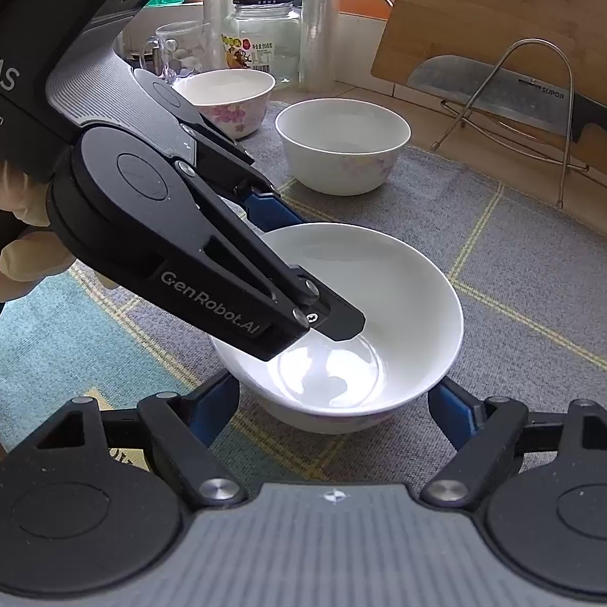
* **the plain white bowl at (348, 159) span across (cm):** 8.5
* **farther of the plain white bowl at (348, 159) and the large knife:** large knife
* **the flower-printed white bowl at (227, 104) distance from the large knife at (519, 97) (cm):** 27.2
